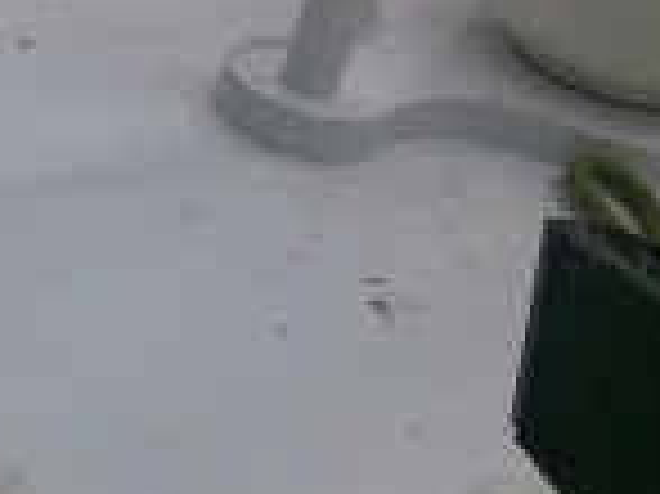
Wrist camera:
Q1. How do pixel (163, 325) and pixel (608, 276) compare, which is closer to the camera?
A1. pixel (608, 276)

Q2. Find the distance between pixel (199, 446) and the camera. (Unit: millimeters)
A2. around 208 mm

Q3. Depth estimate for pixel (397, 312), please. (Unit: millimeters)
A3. around 270 mm

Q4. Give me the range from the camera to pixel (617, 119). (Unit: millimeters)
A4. around 384 mm

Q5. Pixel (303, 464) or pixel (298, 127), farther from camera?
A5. pixel (298, 127)

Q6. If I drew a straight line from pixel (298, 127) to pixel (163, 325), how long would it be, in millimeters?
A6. around 104 mm

